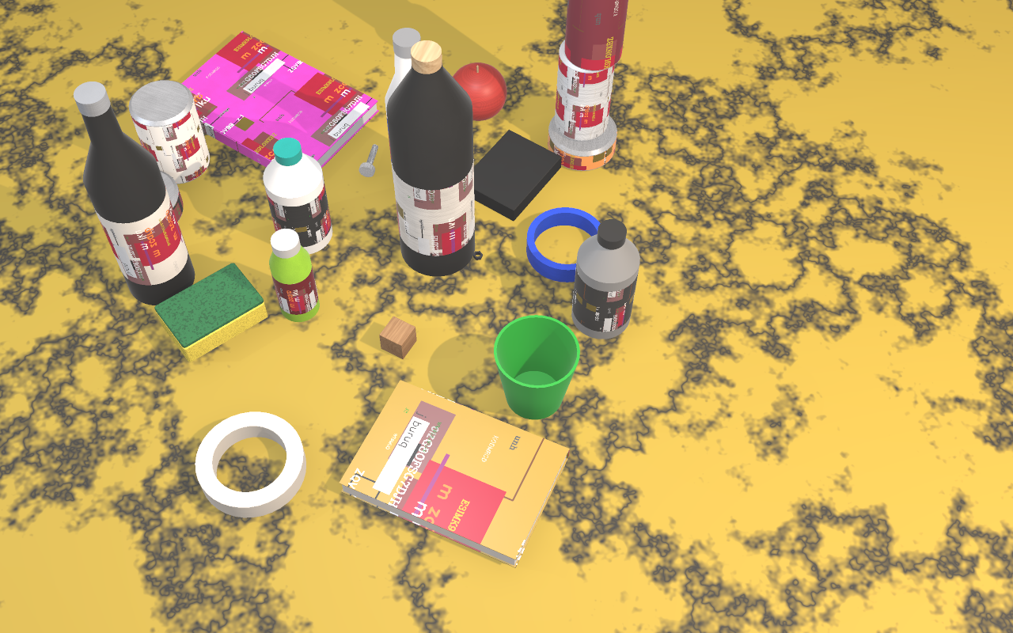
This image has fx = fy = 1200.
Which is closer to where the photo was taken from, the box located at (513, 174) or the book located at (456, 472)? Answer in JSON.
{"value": "book"}
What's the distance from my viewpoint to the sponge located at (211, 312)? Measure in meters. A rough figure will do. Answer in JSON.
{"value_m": 1.3}
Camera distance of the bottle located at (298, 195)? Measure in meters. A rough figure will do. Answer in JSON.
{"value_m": 1.3}
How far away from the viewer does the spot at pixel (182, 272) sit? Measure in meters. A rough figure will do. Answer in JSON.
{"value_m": 1.3}
